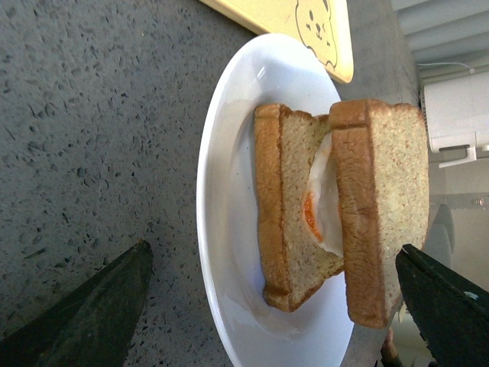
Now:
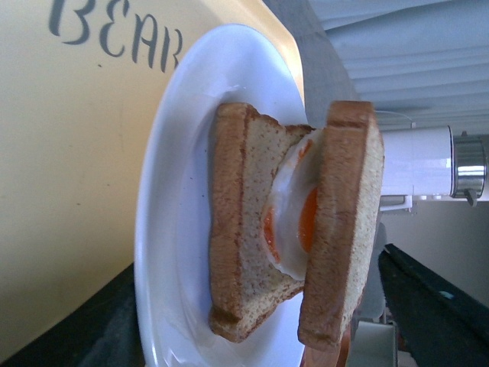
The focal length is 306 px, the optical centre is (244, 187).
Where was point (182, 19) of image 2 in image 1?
out of view
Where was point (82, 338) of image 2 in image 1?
on the gripper
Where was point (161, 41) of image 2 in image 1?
out of view
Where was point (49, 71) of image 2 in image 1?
out of view
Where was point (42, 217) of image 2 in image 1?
out of view
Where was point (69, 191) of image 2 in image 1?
out of view
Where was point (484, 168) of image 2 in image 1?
out of view
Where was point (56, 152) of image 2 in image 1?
out of view
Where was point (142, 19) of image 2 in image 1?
out of view
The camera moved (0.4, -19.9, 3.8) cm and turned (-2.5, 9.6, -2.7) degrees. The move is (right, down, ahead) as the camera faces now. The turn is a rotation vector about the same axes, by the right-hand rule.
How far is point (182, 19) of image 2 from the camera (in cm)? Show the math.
In image 1: out of view, so can't triangulate
Estimated depth ≈ 15.6 cm
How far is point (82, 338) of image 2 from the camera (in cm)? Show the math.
In image 1: it moves with the camera, so can't triangulate
Estimated depth ≈ 6.2 cm
